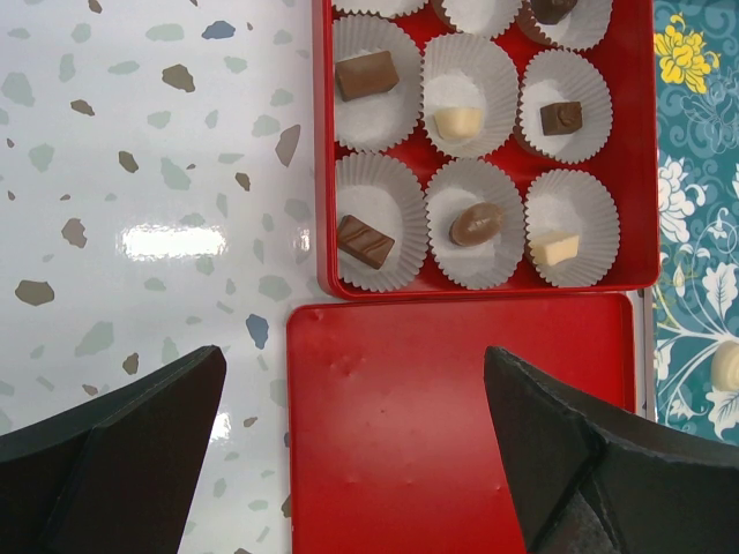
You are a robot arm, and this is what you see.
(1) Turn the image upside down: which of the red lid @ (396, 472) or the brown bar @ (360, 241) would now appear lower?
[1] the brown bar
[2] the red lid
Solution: [1] the brown bar
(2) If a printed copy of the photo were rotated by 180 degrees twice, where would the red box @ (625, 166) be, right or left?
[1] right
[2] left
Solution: [1] right
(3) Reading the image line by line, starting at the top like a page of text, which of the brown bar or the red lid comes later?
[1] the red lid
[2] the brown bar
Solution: [1] the red lid
